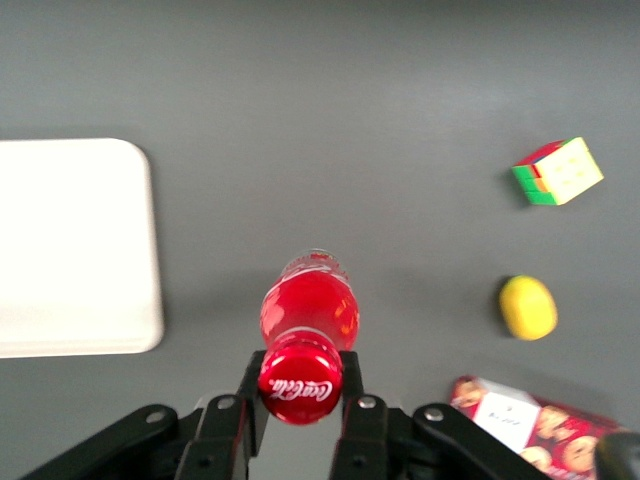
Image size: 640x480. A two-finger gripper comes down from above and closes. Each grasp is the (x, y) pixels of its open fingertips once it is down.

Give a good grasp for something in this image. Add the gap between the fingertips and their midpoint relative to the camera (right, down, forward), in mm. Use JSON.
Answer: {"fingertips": [[490, 312], [553, 300]], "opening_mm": 81, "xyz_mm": [247, 82, 478]}

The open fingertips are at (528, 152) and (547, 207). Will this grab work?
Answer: Yes

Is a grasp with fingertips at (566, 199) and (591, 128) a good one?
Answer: No

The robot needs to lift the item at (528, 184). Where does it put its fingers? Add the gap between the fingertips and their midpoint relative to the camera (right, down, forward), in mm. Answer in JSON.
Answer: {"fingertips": [[538, 207], [564, 136]], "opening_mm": 87, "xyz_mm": [270, -82, 455]}

